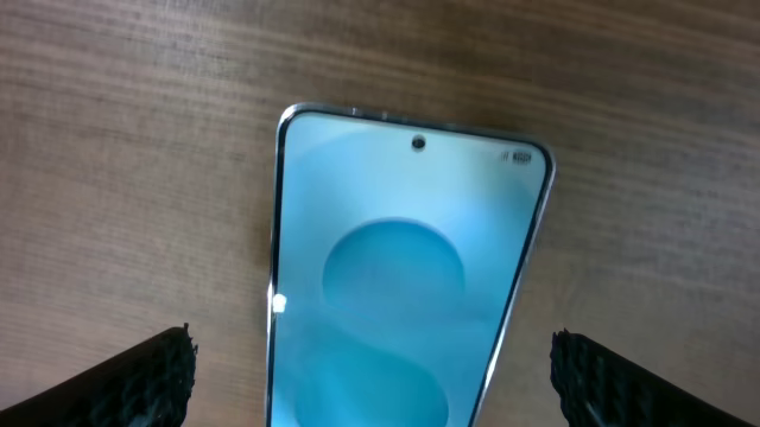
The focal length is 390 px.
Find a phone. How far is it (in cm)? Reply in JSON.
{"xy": [410, 197], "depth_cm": 10.4}
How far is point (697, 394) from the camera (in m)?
0.140
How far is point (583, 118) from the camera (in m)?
0.107
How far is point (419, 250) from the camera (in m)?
0.110
